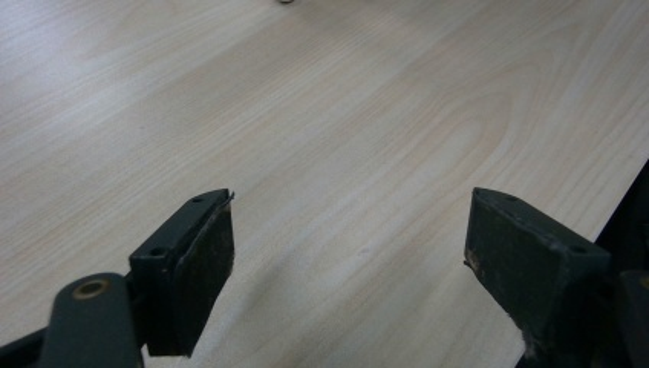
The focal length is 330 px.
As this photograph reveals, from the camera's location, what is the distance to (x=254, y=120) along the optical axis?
157mm

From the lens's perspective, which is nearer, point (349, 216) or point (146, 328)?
point (146, 328)

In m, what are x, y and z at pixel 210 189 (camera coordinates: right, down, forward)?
(-0.048, 0.002, 0.138)

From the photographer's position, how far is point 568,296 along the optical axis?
6.2cm

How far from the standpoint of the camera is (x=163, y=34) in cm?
19.3

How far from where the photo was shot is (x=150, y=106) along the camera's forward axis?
0.536 feet

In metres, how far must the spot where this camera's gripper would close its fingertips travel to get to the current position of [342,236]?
0.018

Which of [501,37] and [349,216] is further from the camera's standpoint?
[501,37]

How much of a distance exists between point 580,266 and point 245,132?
13.1 centimetres

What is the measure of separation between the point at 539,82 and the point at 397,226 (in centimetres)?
11.3

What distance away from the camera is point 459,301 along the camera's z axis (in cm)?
11.4

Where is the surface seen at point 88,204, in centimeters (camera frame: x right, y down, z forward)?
(-9.7, 0.8, 13.6)

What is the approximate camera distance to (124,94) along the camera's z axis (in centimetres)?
16.8

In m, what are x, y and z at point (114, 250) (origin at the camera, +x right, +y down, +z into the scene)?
(-0.080, 0.025, 0.125)

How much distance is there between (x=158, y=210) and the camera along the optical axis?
0.134 metres

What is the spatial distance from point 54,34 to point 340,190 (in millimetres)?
198

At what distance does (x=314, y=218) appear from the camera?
0.131m

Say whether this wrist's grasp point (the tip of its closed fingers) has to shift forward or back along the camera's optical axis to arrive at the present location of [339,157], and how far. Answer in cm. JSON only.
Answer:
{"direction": "forward", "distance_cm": 3.2}

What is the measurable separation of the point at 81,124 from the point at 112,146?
0.077 feet

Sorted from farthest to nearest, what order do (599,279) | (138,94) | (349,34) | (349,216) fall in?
(349,34) → (138,94) → (349,216) → (599,279)

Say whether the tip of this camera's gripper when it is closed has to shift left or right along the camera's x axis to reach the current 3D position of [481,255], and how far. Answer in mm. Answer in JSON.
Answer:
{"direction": "right", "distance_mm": 31}

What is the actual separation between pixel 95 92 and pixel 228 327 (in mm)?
140

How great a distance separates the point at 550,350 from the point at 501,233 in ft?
0.082

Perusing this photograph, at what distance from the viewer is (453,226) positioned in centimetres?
12.8

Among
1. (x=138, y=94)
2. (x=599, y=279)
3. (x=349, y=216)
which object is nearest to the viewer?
(x=599, y=279)

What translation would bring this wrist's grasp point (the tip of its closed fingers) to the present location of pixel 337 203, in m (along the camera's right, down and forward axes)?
(-0.004, 0.000, 0.020)

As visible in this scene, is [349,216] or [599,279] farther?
[349,216]
